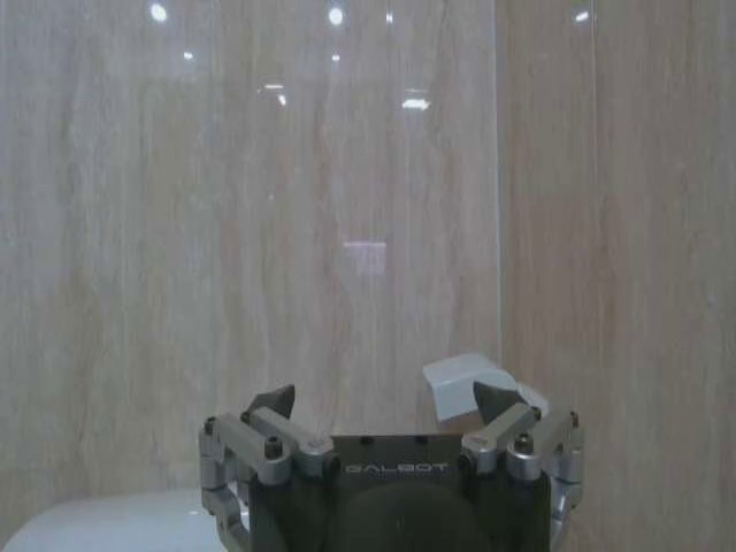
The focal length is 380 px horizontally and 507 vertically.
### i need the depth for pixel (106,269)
About 56.9 centimetres.

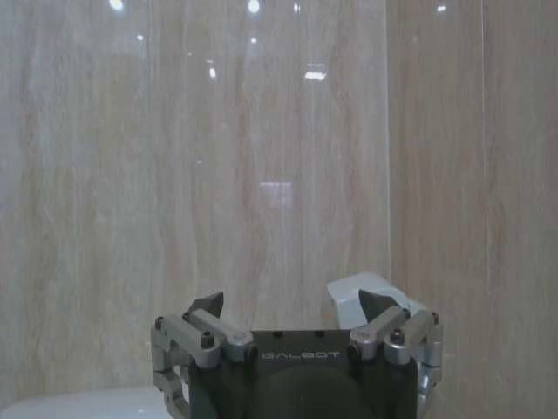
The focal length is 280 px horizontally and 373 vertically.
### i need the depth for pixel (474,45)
About 34.9 centimetres.

